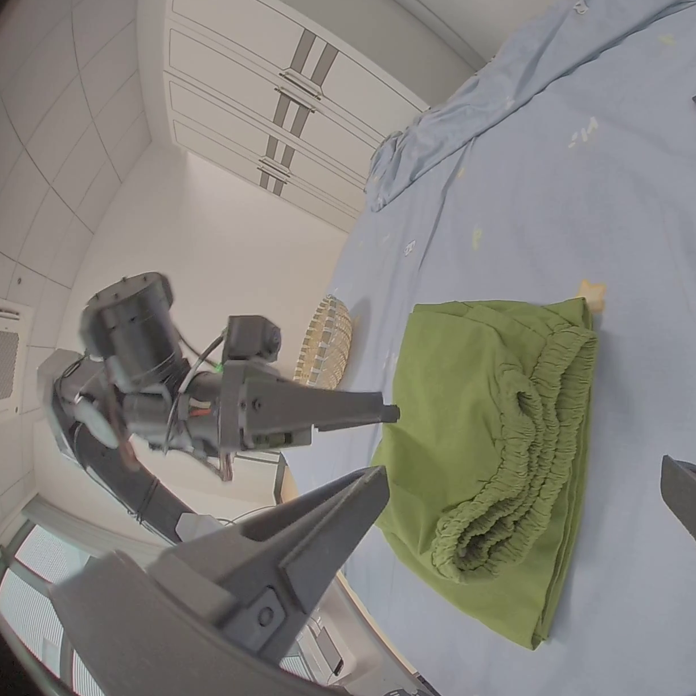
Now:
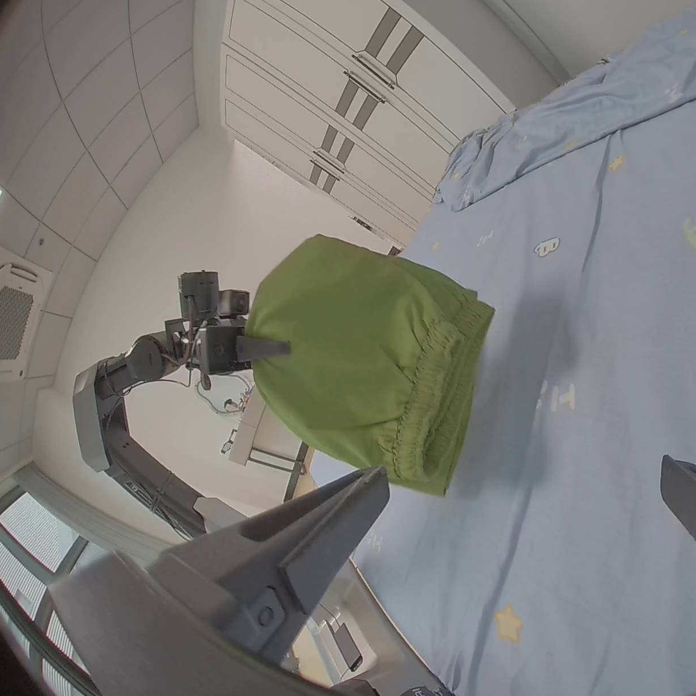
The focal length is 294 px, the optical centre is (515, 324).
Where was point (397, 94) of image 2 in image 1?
[325, 104]
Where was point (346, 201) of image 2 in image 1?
[295, 201]
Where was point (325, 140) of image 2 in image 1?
[268, 149]
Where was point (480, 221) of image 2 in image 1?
[386, 223]
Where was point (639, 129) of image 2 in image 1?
[485, 136]
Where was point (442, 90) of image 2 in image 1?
[363, 96]
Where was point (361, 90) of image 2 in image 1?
[292, 103]
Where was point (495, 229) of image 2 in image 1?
[391, 232]
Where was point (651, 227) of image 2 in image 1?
[458, 230]
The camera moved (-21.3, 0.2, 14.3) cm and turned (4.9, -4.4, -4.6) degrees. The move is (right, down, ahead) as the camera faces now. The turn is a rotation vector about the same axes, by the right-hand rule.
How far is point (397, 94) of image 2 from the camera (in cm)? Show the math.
Match in image 1: (325, 104)
Lens distortion: too large to triangulate
Depth ≈ 105.8 cm
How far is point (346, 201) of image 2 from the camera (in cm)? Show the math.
Match in image 1: (295, 201)
Lens distortion: too large to triangulate
Depth ≈ 191.0 cm
